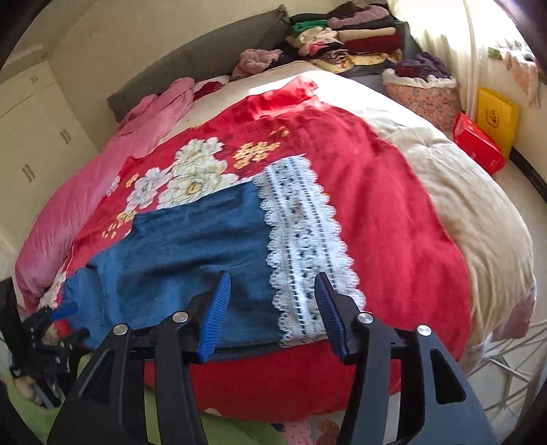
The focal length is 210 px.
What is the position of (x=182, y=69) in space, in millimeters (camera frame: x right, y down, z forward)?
(-883, -1536, 1516)

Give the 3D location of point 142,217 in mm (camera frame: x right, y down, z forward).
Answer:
(-212, -13, 300)

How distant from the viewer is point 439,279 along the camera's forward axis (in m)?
0.136

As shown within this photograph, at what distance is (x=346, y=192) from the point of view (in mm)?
226

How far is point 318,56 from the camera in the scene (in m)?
1.186

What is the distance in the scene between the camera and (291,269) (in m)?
0.185

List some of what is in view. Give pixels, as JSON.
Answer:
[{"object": "yellow box", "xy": [495, 118]}]

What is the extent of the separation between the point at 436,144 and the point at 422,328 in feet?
1.115

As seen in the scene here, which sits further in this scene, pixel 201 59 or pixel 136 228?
pixel 201 59

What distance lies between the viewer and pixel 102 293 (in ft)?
0.837

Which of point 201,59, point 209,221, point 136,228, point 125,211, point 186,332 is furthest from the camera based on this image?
point 201,59

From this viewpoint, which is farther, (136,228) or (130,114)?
(130,114)

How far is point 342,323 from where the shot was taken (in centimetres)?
7.4

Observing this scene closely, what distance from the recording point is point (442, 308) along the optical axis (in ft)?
0.395

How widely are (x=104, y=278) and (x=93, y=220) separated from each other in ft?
1.155

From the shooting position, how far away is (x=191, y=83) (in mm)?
1433

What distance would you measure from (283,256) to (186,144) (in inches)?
18.39

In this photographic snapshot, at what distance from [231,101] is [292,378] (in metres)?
1.018
